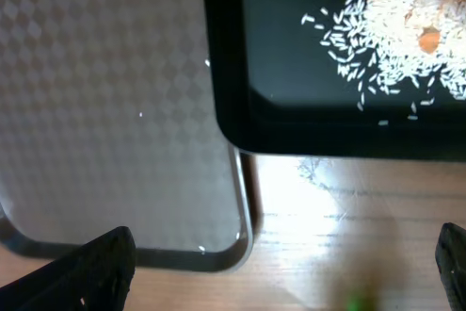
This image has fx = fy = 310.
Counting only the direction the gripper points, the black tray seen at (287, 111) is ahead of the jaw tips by 14 centimeters.
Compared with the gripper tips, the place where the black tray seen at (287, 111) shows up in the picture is higher.
